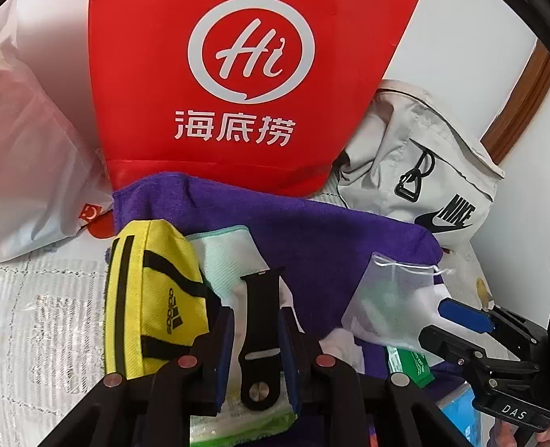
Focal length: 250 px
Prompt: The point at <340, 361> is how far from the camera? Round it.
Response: about 3 inches

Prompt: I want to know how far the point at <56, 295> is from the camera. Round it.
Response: about 5 inches

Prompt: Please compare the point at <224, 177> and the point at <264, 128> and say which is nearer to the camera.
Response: the point at <264, 128>

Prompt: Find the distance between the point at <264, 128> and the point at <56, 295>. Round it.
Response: about 9 inches

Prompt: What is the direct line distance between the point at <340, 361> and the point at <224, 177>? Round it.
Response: about 7 inches

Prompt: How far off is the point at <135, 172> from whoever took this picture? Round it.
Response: about 8 inches

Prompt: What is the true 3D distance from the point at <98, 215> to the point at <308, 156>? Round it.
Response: about 8 inches

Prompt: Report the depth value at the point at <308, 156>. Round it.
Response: about 9 inches

